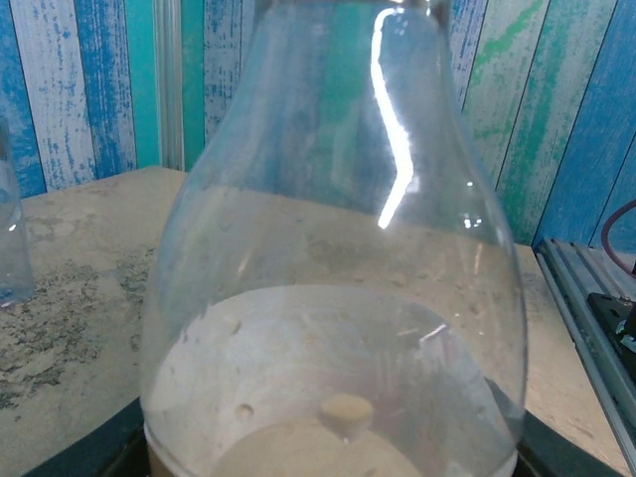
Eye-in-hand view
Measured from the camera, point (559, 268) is 53.7 centimetres away.
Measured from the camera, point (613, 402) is 30.5 centimetres away.
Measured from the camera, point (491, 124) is 60.9 centimetres away.
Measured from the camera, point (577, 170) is 59.4 centimetres away.
